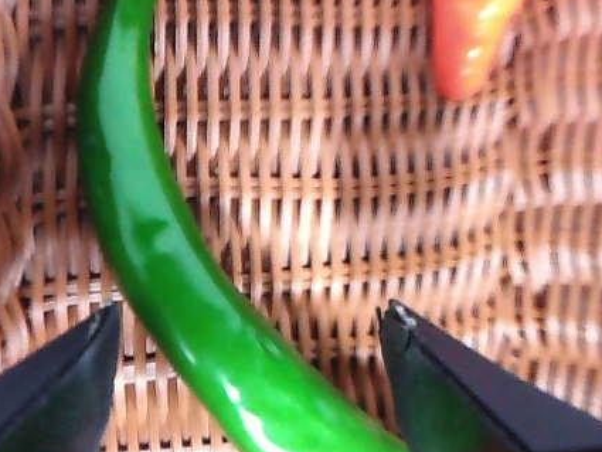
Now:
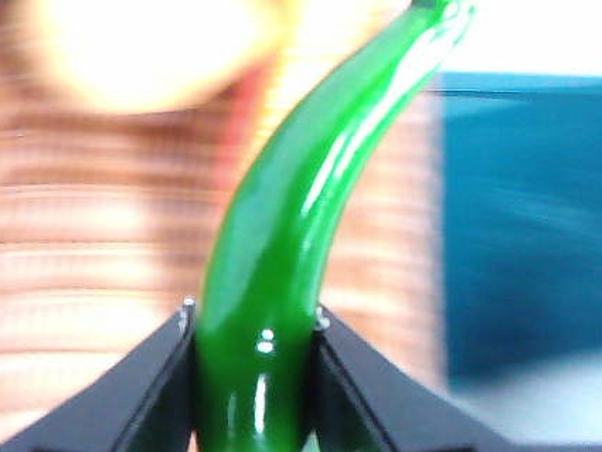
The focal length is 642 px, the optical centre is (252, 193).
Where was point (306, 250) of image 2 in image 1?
moved
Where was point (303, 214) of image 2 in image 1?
moved
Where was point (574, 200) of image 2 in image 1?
out of view
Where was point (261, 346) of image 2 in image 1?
moved
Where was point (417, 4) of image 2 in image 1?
moved
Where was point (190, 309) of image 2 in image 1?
moved
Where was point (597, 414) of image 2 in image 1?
out of view
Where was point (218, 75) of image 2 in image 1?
out of view
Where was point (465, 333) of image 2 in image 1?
out of view
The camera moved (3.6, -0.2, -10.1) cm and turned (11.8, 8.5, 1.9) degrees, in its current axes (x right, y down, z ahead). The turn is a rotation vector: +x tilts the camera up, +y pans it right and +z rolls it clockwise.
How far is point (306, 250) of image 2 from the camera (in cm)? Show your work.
In image 1: it moved, so can't triangulate
Estimated depth ~ 10.5 cm
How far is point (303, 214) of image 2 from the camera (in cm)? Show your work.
In image 1: it moved, so can't triangulate
Estimated depth ~ 10.5 cm
